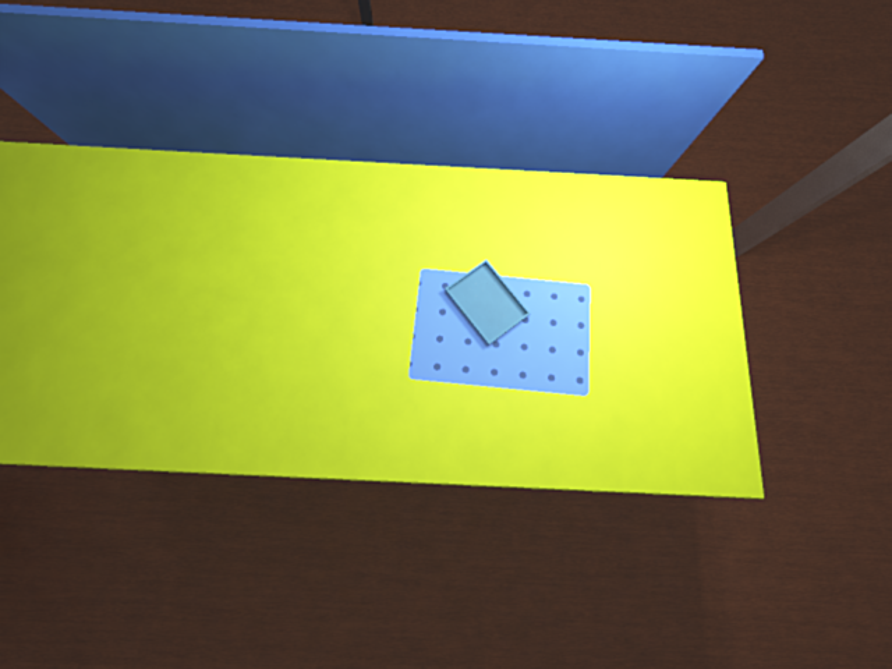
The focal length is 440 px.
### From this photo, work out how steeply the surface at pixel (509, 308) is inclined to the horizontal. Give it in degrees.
1

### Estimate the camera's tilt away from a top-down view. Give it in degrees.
14

